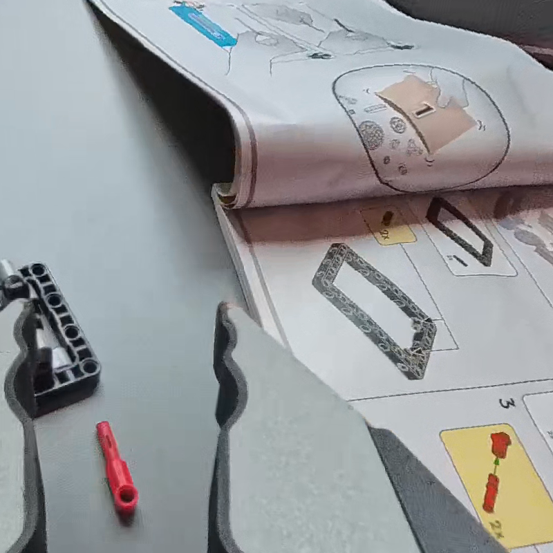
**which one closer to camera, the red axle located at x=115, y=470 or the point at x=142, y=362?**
the red axle located at x=115, y=470

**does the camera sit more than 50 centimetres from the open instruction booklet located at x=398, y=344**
no

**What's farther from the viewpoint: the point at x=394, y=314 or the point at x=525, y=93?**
the point at x=525, y=93

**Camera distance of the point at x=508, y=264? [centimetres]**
29.2 centimetres

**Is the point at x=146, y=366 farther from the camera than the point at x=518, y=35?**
no

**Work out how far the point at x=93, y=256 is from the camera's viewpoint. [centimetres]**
22.6 centimetres

